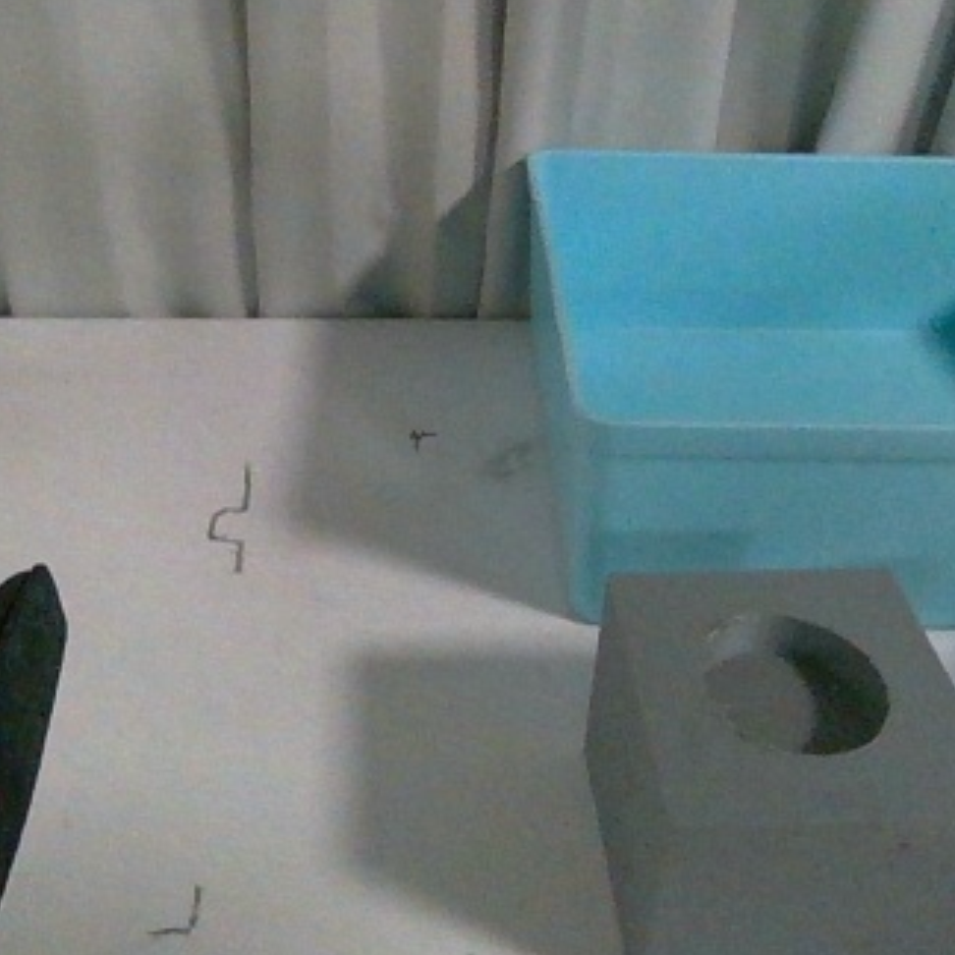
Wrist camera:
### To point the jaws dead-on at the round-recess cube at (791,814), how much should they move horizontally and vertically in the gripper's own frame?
3.3 in right, 6.9 in down.

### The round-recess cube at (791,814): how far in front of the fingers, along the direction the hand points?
4.4 in.

